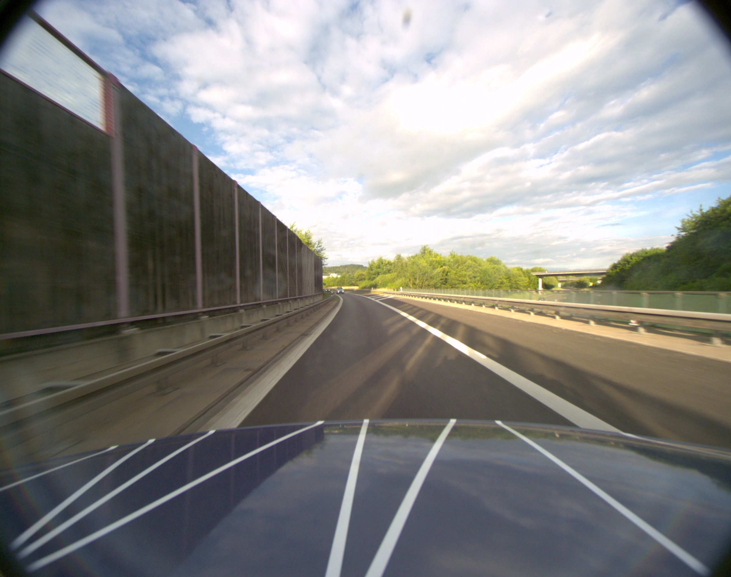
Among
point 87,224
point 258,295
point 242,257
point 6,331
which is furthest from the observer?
point 258,295

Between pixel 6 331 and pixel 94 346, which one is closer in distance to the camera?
pixel 6 331

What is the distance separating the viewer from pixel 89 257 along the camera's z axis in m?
3.78

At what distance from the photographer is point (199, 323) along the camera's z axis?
6190 mm

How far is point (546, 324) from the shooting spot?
8486mm

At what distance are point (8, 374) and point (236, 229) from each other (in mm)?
6140

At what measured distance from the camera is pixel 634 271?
210 ft

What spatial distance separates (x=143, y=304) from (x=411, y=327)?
780 centimetres

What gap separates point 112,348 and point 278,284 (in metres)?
8.51

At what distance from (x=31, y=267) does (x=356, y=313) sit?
44.1 feet

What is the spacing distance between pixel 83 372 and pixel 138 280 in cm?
169

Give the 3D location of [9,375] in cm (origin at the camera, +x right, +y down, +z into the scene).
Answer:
(-389, 92, 279)

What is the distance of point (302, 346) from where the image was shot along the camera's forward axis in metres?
7.61

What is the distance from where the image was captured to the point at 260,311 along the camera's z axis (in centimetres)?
975

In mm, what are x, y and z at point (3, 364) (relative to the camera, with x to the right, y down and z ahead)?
(-4068, 820, 2875)

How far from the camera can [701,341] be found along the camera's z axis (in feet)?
18.7

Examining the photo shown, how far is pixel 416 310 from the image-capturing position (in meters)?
16.1

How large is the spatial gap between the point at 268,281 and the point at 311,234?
116ft

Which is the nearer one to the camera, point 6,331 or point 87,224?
point 6,331

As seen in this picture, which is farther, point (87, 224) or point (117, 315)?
point (117, 315)

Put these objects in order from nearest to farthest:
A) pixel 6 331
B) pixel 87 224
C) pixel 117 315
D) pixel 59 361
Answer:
pixel 6 331
pixel 59 361
pixel 87 224
pixel 117 315

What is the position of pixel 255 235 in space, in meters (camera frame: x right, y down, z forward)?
(-4.19, -2.10, 9.63)

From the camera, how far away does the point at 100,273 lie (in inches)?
154
